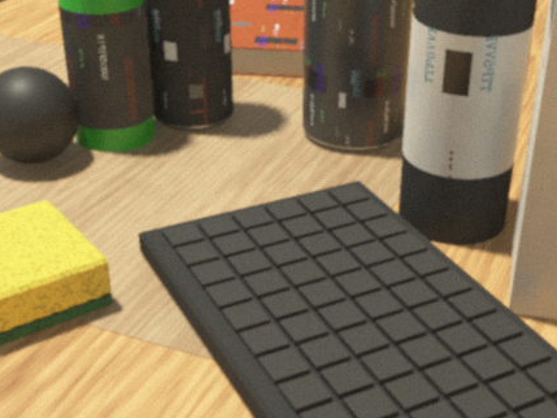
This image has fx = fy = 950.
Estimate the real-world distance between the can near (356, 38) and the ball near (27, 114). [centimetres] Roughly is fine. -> about 19 centimeters
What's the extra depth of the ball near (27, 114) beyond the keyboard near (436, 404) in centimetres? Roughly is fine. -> about 18 centimeters
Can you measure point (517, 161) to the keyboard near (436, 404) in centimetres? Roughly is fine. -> about 26 centimeters
